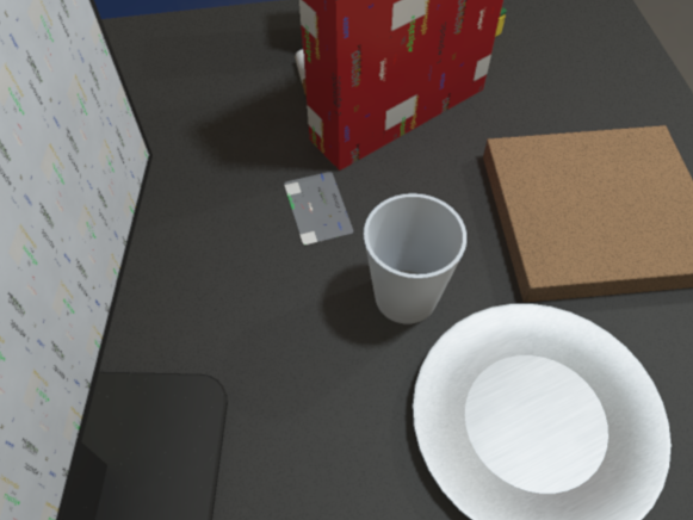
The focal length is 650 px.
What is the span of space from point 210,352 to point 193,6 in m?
1.557

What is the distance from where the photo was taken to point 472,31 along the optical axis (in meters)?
0.689

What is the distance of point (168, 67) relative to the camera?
0.812 meters

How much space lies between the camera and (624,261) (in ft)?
2.032

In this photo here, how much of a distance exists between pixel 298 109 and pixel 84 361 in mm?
418

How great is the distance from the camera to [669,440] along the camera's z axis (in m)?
0.537

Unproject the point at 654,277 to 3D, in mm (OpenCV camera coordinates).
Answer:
(289, 16, 611)

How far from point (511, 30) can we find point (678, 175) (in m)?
0.302

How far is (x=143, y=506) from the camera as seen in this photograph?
1.705 ft

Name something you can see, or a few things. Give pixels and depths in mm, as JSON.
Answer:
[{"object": "card", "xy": [317, 208], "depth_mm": 691}, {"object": "box", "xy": [602, 215], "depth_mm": 649}, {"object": "cup", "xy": [412, 249], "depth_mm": 620}, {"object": "plate", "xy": [542, 427], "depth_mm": 558}]

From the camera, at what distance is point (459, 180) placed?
2.335ft

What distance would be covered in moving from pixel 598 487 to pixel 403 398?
17.3 cm

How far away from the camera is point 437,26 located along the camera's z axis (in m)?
0.646

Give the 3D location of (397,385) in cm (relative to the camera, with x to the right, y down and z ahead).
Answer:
(4.6, 11.3, 58.4)

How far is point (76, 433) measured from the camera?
0.454 metres

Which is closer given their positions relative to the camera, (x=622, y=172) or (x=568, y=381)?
(x=568, y=381)
